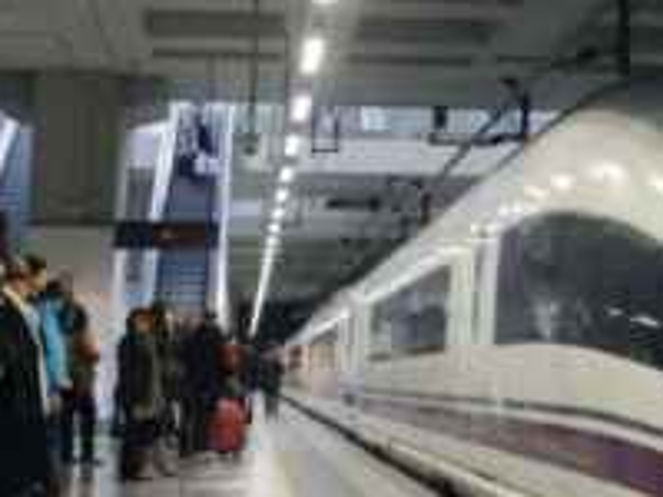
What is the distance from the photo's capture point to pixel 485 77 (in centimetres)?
2148

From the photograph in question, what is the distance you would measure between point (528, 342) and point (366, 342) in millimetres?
11385

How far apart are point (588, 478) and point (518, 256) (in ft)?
6.42

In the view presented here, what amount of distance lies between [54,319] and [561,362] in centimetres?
487

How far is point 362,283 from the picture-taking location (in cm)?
2163

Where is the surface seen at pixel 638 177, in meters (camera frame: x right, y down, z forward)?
(1.17, -0.27, 5.99)

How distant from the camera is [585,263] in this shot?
21.7 ft

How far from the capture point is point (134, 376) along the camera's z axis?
1291 centimetres

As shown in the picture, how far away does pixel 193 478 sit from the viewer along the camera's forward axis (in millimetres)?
13254

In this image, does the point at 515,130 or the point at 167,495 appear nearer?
the point at 167,495

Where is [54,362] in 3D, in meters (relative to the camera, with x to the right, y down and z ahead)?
(-1.77, 0.73, 10.46)

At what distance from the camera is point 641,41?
62.4 ft

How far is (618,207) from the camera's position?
20.3 feet

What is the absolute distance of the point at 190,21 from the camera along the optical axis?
19.3 meters

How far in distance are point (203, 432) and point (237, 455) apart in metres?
0.75

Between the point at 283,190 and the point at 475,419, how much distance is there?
19.9 m

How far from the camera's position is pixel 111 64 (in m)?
22.1

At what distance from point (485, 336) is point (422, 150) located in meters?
21.1

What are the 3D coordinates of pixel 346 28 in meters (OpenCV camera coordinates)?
(0.18, -2.56, 18.39)
